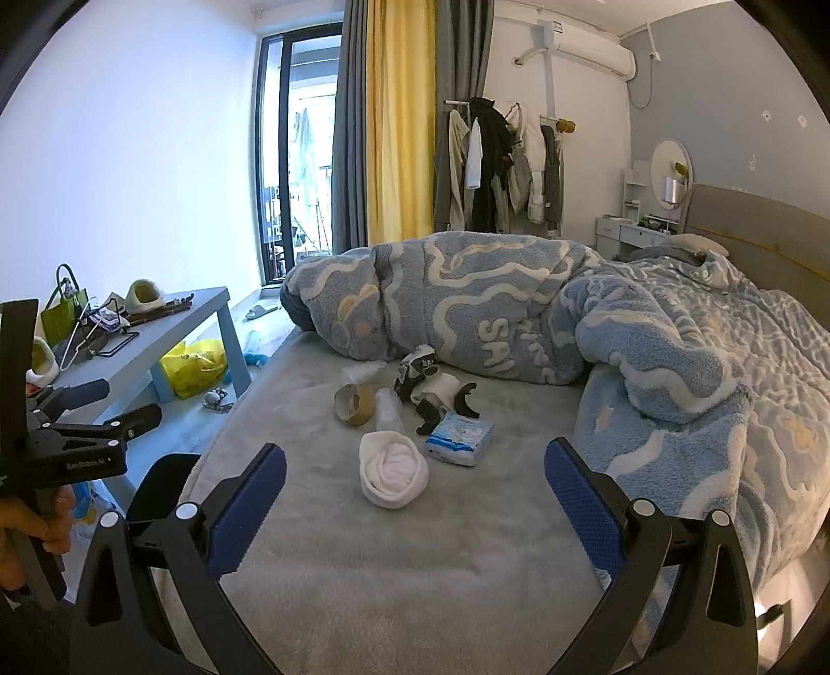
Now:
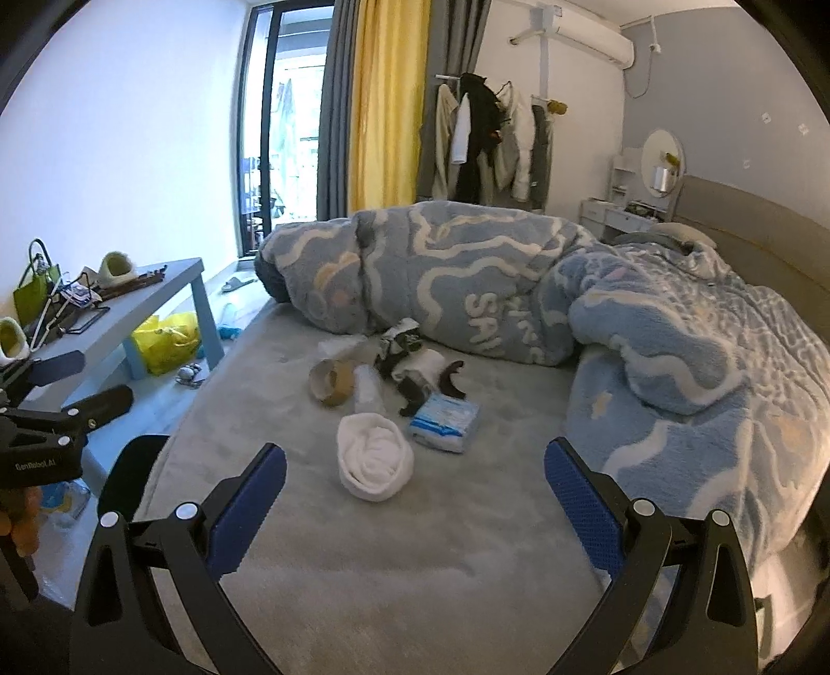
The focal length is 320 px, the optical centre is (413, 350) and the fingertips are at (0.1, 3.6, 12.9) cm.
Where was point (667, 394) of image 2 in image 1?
[663, 405]
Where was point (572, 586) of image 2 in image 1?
[575, 588]
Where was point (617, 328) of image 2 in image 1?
[616, 346]
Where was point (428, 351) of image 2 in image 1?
[443, 375]
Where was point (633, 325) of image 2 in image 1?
[630, 342]
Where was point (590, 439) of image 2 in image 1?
[593, 449]
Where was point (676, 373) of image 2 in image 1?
[670, 384]
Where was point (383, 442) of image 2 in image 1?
[401, 456]
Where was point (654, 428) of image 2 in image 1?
[650, 437]
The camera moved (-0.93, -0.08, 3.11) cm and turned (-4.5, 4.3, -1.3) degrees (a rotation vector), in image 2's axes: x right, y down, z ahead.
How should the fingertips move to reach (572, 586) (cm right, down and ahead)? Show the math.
In image 1: (575, 588)
Lens distortion: significant, but it mostly cancels in the depth
Corrected for the turn = (575, 588) rotated by (4.5, -4.3, 1.3) degrees = (534, 547)
Shift in y = 547 - 586 = -39 px
Pixels from centre = 547 - 350 = 197 px
Depth = (focal length · move down - pixels from centre · move ahead) / shift = (320 · (-0.08) - 197 · 3.11) / (-39) = (-25.6 - 612.67) / (-39) = -638.27 / (-39) = 16.4 cm
Right of the camera ≈ 11.6 cm
Down from the camera ≈ 17.3 cm
From the fingertips = (right, down, depth) - fingertips = (11.6, 17.3, 16.4) - (0.1, 3.6, 12.9) = (11.5, 13.7, 3.5) cm
Between the fingers? no
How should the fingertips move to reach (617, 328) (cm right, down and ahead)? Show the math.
In image 1: (616, 346)
Lens distortion: significant, but it mostly cancels in the depth
Corrected for the turn = (616, 346) rotated by (4.5, -4.3, 1.3) degrees = (585, 326)
Shift in x = 585 - 617 = -32 px
Pixels from centre = 585 - 413 = 172 px
Depth = (focal length · move right - pixels from centre · move ahead) / shift = (320 · (-0.93) - 172 · 3.11) / (-32) = (-297.6 - 534.92) / (-32) = -832.52 / (-32) = 26.0 cm
Right of the camera ≈ 19.5 cm
Down from the camera ≈ -2.1 cm
From the fingertips = (right, down, depth) - fingertips = (19.5, -2.1, 26.0) - (0.1, 3.6, 12.9) = (19.4, -5.7, 13.1) cm
Between the fingers? no
